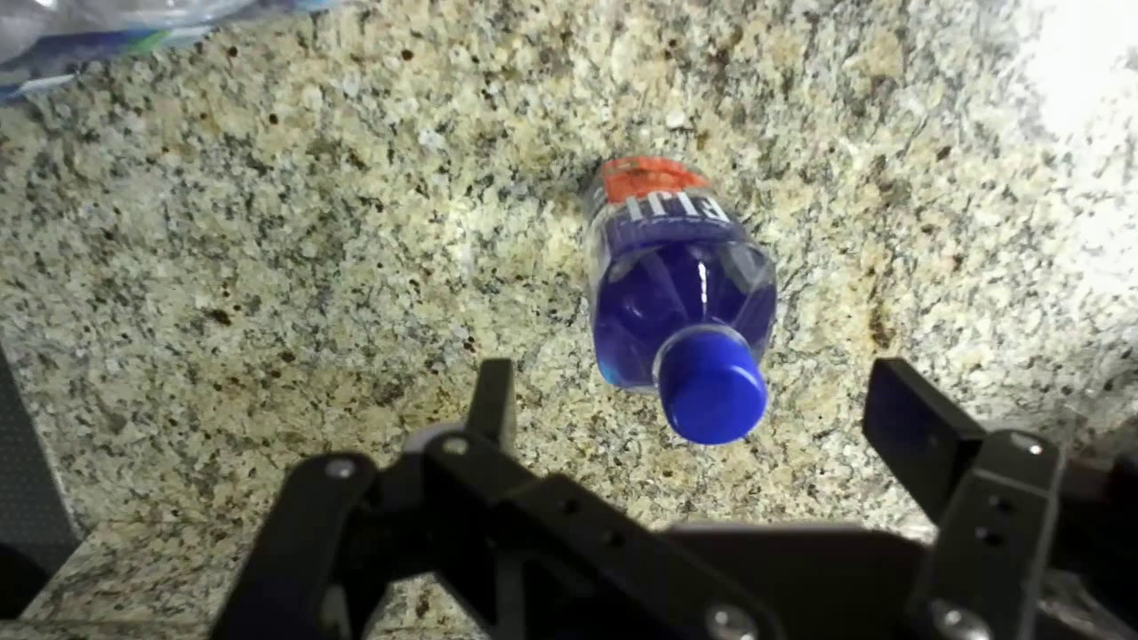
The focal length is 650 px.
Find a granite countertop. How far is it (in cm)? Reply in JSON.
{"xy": [310, 266], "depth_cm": 35.7}
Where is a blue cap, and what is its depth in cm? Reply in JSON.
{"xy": [716, 391], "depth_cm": 18.6}
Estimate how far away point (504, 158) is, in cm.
33.3
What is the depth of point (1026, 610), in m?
0.07
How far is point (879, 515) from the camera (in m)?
0.45
